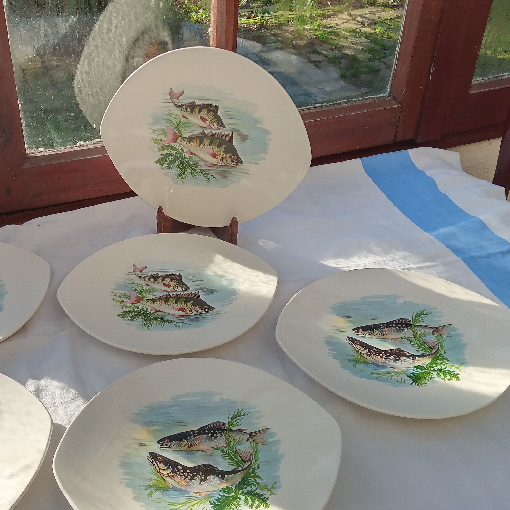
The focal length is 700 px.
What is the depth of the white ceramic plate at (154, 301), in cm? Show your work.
Edges: (56, 294), (274, 294)
True span ~ 24.2 cm
Span in pixels = 274 - 56 = 218 px
Depth = focal length * true span / span in pixels = 700 * 24.2 / 218 = 77.7 cm
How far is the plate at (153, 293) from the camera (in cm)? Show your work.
Edges: (57, 291), (275, 291)
True span ~ 24.3 cm
Span in pixels = 275 - 57 = 218 px
Depth = focal length * true span / span in pixels = 700 * 24.3 / 218 = 78.0 cm
